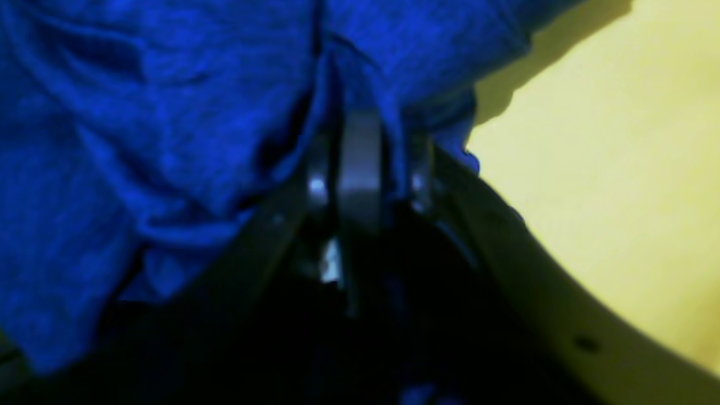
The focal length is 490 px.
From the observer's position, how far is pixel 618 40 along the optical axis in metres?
0.12

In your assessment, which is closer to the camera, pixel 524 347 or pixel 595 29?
pixel 524 347

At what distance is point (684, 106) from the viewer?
0.12m

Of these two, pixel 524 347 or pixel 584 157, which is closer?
pixel 524 347

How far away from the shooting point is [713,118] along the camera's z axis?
0.12 m

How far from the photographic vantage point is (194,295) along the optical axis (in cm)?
7.3

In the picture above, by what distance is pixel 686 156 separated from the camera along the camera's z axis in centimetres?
12.1

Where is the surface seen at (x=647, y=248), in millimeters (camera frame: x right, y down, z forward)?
(78, 13, 125)

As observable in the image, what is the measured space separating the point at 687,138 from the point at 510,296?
0.299ft

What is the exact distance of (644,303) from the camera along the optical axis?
0.12m

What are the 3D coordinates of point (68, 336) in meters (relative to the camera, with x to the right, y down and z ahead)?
(-0.088, 0.040, 0.162)

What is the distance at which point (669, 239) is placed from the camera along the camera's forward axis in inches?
4.85

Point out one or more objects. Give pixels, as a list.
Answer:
- T-shirt (154, 72)

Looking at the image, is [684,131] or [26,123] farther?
[26,123]

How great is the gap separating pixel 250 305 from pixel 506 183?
0.309 ft

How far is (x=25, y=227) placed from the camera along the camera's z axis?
16.8cm

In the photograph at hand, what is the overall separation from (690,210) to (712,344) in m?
0.04
